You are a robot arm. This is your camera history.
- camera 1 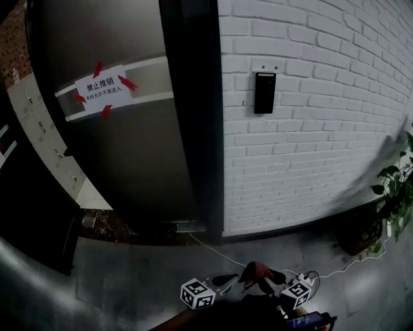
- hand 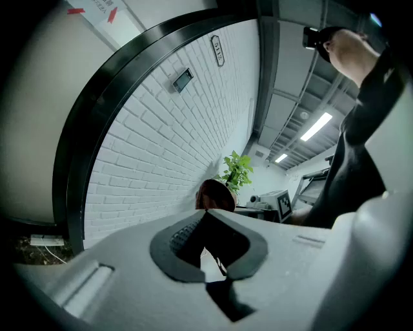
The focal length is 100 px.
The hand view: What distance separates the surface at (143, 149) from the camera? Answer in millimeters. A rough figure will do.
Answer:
478 millimetres
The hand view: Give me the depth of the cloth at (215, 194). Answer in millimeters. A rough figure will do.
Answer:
174 millimetres
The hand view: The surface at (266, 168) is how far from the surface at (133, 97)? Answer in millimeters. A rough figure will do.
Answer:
5748 millimetres
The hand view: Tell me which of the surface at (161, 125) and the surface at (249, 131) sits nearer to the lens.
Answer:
the surface at (161, 125)
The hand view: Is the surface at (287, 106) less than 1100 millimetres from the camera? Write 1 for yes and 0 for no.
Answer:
0
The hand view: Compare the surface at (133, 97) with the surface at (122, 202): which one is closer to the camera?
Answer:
the surface at (133, 97)
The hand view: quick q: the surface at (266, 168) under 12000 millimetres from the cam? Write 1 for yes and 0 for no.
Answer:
1
